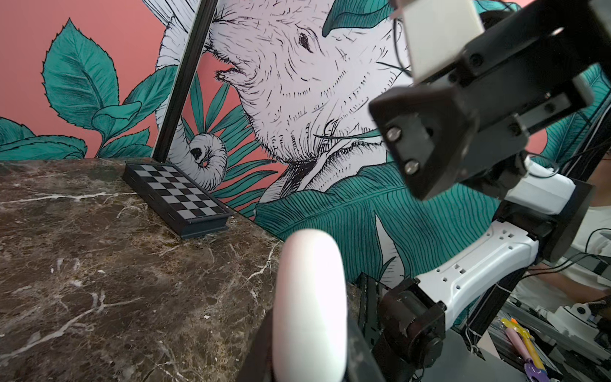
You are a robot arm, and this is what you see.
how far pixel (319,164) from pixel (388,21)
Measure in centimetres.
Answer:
38 centimetres
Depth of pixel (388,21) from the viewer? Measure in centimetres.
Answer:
61 centimetres
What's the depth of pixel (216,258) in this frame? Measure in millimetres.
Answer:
493 millimetres
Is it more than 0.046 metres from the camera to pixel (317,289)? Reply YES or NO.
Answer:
YES
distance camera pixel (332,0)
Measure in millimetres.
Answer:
637 millimetres
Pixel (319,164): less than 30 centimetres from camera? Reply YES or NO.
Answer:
NO
